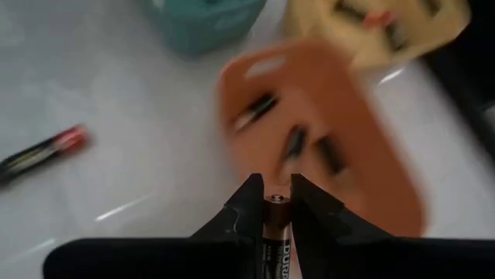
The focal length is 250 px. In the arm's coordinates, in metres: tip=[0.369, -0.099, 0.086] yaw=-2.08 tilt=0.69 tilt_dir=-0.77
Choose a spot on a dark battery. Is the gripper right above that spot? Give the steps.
Dark battery: pixel (277, 232)
Where the gripper would land: (238, 199)
Error right in the picture ≈ -0.002 m
Error up in the picture ≈ -0.019 m
Picture right, in the arm's axes = (cos(yaw), sin(yaw)) = (cos(-2.08), sin(-2.08)) = (-0.487, -0.873)
Picture up, in the arm's axes = (-sin(yaw), cos(yaw)) = (0.873, -0.487)
Move = error right * picture right + error up * picture up = -0.002 * (-0.487, -0.873) + (-0.019) * (0.873, -0.487) = (-0.016, 0.011) m
Goal = tip + move = (0.369, -0.099) + (-0.016, 0.011) = (0.353, -0.088) m
Length of the move = sqrt((-0.016)^2 + 0.011^2) = 0.019 m
Lined up (within 0.02 m)? 0.019 < 0.02, so yes
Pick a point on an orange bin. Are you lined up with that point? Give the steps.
Orange bin: pixel (298, 70)
Where the gripper would land: (238, 199)
Error right in the picture ≈ 0.040 m
Error up in the picture ≈ 0.097 m
Picture right, in the arm's axes = (cos(yaw), sin(yaw)) = (cos(-2.08), sin(-2.08)) = (-0.487, -0.873)
Picture up, in the arm's axes = (-sin(yaw), cos(yaw)) = (0.873, -0.487)
Move = error right * picture right + error up * picture up = 0.040 * (-0.487, -0.873) + 0.097 * (0.873, -0.487) = (0.065, -0.082) m
Goal = tip + move = (0.369, -0.099) + (0.065, -0.082) = (0.434, -0.181) m
Length of the move = sqrt(0.065^2 + (-0.082)^2) = 0.105 m
Lined up (within 0.02 m)? 0.105 >= 0.02, so no
